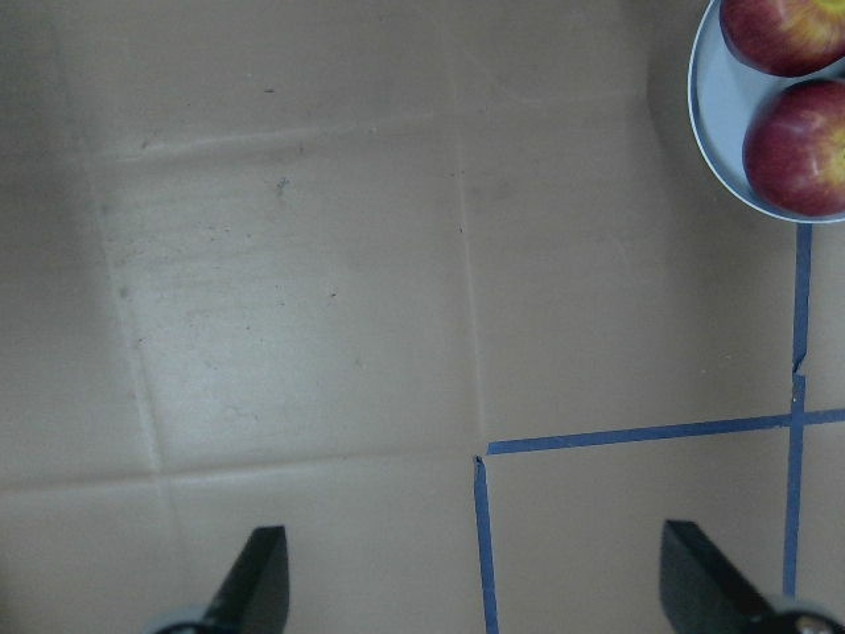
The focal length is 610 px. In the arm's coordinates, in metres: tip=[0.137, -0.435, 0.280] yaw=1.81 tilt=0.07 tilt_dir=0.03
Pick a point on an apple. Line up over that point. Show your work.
Apple: at (794, 145)
Where the gripper would land: (450, 333)
Error right in the image: about 0.195 m
Error up in the image: about 0.117 m
Image right, in the arm's axes = (cos(yaw), sin(yaw)) = (cos(1.81), sin(1.81)) = (-0.237, 0.972)
Image up, in the arm's axes = (-sin(yaw), cos(yaw)) = (-0.972, -0.237)
Move = error right * image right + error up * image up = 0.195 * (-0.237, 0.972) + 0.117 * (-0.972, -0.237) = (-0.160, 0.162) m
Goal = tip + move = (0.137, -0.435) + (-0.160, 0.162) = (-0.023, -0.273) m
Length of the move = sqrt((-0.160)^2 + 0.162^2) = 0.228 m
Lined up to begin with (within 0.02 m)? 0.228 >= 0.02, so no
